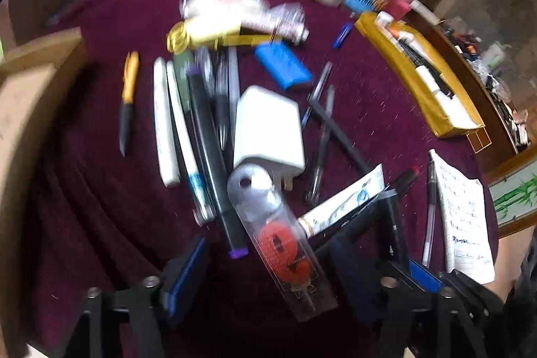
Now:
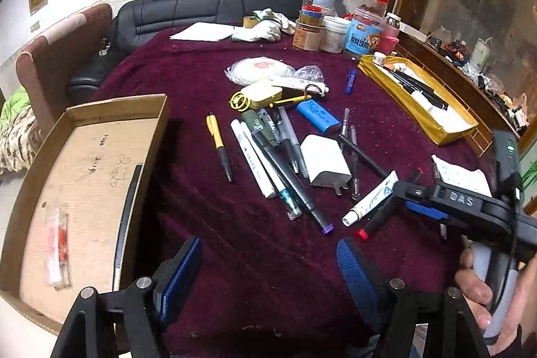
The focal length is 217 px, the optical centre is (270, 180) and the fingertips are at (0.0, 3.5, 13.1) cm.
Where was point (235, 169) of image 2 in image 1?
[138, 135]
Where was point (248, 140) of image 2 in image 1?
[166, 93]
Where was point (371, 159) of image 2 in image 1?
[348, 141]
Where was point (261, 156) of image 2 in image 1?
[179, 117]
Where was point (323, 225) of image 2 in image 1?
[233, 245]
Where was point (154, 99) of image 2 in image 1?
[65, 47]
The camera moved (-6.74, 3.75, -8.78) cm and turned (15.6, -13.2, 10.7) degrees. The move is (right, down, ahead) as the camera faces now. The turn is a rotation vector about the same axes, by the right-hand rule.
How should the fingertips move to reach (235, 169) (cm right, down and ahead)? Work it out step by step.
In image 1: (138, 135)
Lens distortion: too large to triangulate
Depth ~ 24.9 cm
Right of the camera = (x - centre x) * depth / focal length = (235 - 270) * 24.9 / 217 = -4.0 cm
Down from the camera = (y - centre y) * depth / focal length = (169 - 180) * 24.9 / 217 = -1.3 cm
Offset = (right, down, depth) - fingertips = (-4.0, -1.3, 24.9) - (0.0, 3.5, 13.1) = (-4.0, -4.8, 11.8) cm
Would the fingertips close on that exact spot? no
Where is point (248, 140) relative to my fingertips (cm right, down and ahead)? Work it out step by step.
In image 1: (166, 93)
Lens distortion: too large to triangulate
Depth ~ 26.7 cm
Right of the camera = (x - centre x) * depth / focal length = (248 - 270) * 26.7 / 217 = -2.7 cm
Down from the camera = (y - centre y) * depth / focal length = (140 - 180) * 26.7 / 217 = -4.9 cm
Offset = (right, down, depth) - fingertips = (-2.7, -4.9, 26.7) - (0.0, 3.5, 13.1) = (-2.7, -8.4, 13.6) cm
Would the fingertips close on that exact spot? no
